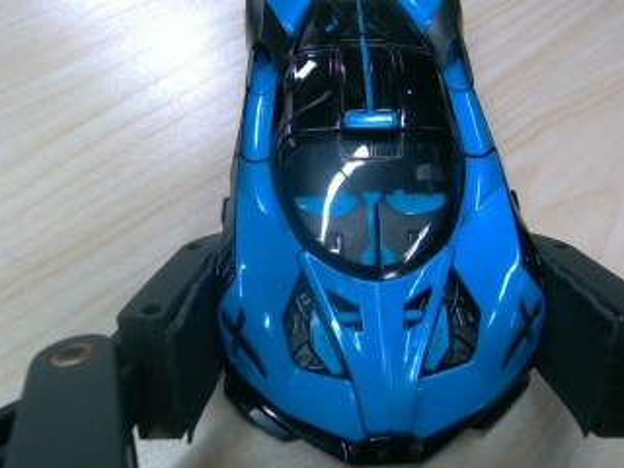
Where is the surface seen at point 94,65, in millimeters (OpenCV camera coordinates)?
(-80, -62, 160)

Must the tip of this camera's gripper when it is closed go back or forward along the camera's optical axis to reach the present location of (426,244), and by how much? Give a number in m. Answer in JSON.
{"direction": "back", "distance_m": 0.036}

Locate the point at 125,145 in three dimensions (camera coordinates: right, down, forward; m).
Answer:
(-0.060, -0.029, 0.139)

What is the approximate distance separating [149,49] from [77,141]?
48 mm

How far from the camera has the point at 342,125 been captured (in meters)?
0.081

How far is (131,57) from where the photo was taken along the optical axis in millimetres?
162

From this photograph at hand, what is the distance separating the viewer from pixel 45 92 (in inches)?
6.04

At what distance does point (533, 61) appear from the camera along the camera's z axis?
15.3cm

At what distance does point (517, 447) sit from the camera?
0.296 feet

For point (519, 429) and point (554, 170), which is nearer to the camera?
point (519, 429)

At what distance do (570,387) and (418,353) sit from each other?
0.028 meters

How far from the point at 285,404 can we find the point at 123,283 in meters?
0.064

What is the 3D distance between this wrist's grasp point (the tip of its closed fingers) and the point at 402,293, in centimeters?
3.9

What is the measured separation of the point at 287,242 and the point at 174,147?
0.255 ft

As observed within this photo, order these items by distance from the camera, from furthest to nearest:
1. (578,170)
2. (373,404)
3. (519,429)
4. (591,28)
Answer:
(591,28)
(578,170)
(519,429)
(373,404)

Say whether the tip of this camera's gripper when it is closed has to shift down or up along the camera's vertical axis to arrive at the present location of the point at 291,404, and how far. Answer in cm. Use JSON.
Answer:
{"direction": "down", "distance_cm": 2.2}

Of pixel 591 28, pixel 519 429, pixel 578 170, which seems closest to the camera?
pixel 519 429

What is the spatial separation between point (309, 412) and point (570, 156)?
0.115 m

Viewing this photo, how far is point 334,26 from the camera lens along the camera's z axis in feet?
0.297

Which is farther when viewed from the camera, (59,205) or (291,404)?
(59,205)

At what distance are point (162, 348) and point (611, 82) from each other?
0.555 ft

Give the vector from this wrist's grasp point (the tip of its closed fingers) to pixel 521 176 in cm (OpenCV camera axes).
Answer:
(4.9, -2.5, 1.4)

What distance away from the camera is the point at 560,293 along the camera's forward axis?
0.074m

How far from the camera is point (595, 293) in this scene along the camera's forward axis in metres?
0.066

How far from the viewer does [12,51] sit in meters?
0.166

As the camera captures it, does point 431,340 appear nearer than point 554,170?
Yes

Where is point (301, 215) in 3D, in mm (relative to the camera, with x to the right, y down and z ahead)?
(-2, -3, 79)
